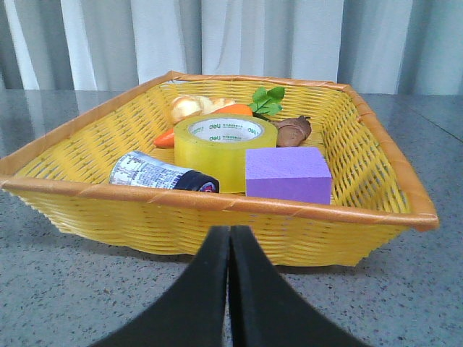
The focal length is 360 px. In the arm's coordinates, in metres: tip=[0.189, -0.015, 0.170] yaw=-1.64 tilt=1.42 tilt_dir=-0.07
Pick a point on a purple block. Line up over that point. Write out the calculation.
Purple block: at (288, 175)
Going straight down, the gripper lands: below the image
Gap right in the image ≈ 0.040 m
Gap up in the image ≈ 0.136 m
Image right, in the arm's axes = (cos(yaw), sin(yaw)) = (cos(-1.64), sin(-1.64)) = (-0.069, -0.998)
Image up, in the arm's axes = (-sin(yaw), cos(yaw)) = (0.998, -0.069)
Move = gap right · image right + gap up · image up = 0.040 · (-0.069, -0.998) + 0.136 · (0.998, -0.069) = (0.133, -0.049) m
Target = tip + move = (0.189, -0.015) + (0.133, -0.049) = (0.322, -0.064) m
Distance to move = √(0.133² + (-0.049)²) = 0.142 m
Lined up already (within 0.02 m)? 0.142 ≥ 0.02, so no
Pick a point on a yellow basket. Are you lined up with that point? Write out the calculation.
Yellow basket: at (347, 140)
Going straight down, the gripper lands: below the image
Gap right in the image ≈ 0.129 m
Gap up in the image ≈ 0.280 m
Image right, in the arm's axes = (cos(yaw), sin(yaw)) = (cos(-1.64), sin(-1.64)) = (-0.069, -0.998)
Image up, in the arm's axes = (-sin(yaw), cos(yaw)) = (0.998, -0.069)
Move = gap right · image right + gap up · image up = 0.129 · (-0.069, -0.998) + 0.280 · (0.998, -0.069) = (0.271, -0.148) m
Target = tip + move = (0.189, -0.015) + (0.271, -0.148) = (0.460, -0.163) m
Distance to move = √(0.271² + (-0.148)²) = 0.309 m
Lined up (within 0.02 m)? 0.309 ≥ 0.02, so no
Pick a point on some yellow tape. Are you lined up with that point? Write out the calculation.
Yellow tape: at (225, 150)
Going straight down, the gripper lands: below the image
Gap right in the image ≈ -0.007 m
Gap up in the image ≈ 0.208 m
Image right, in the arm's axes = (cos(yaw), sin(yaw)) = (cos(-1.64), sin(-1.64)) = (-0.069, -0.998)
Image up, in the arm's axes = (-sin(yaw), cos(yaw)) = (0.998, -0.069)
Move = gap right · image right + gap up · image up = -0.007 · (-0.069, -0.998) + 0.208 · (0.998, -0.069) = (0.208, -0.007) m
Target = tip + move = (0.189, -0.015) + (0.208, -0.007) = (0.397, -0.022) m
Distance to move = √(0.208² + (-0.007)²) = 0.208 m
Lined up (within 0.02 m)? 0.208 ≥ 0.02, so no
